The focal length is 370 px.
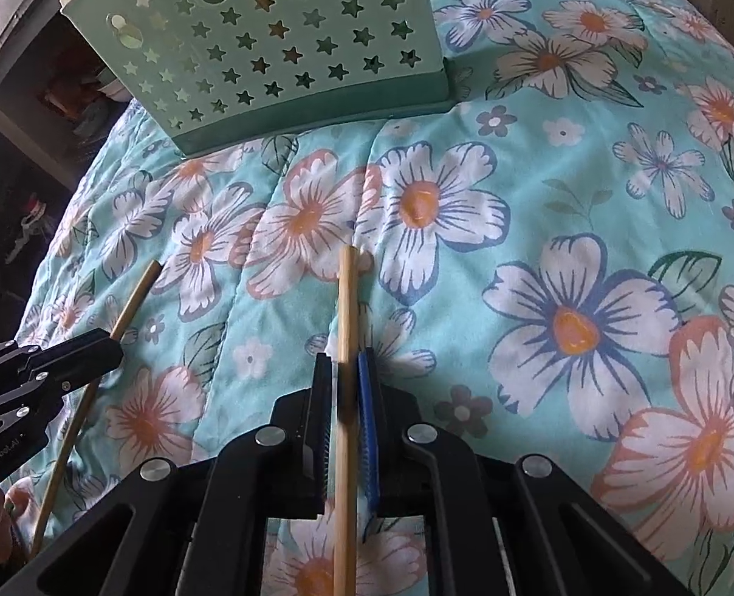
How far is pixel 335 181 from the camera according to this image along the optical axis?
0.165 m

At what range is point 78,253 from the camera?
22.8 centimetres

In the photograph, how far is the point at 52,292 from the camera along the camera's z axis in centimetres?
22.6

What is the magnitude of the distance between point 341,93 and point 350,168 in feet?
0.159

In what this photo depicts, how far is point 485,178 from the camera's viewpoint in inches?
5.40

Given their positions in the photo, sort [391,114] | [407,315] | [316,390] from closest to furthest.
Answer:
1. [316,390]
2. [407,315]
3. [391,114]

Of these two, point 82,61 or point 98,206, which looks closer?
point 98,206

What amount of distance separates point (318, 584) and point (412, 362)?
3.53 inches

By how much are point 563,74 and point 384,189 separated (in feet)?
0.373

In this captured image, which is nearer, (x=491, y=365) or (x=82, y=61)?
(x=491, y=365)

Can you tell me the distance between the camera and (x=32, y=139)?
0.613 m

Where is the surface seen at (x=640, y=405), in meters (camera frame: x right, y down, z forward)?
(0.086, 0.035, 0.090)

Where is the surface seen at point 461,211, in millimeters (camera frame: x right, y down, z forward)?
(36, -32, 136)

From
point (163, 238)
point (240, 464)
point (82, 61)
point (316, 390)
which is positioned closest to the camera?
point (240, 464)

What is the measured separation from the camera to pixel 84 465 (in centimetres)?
15.1

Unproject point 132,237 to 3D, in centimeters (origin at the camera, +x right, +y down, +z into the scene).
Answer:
(-15.0, -3.7, 20.3)

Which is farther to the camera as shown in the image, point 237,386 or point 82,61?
point 82,61

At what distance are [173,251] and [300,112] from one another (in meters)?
0.106

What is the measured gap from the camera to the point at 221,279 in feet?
0.551

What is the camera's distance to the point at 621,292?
105mm

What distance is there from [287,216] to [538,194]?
10.9 cm

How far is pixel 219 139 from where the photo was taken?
0.206m

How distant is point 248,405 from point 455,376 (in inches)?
3.16
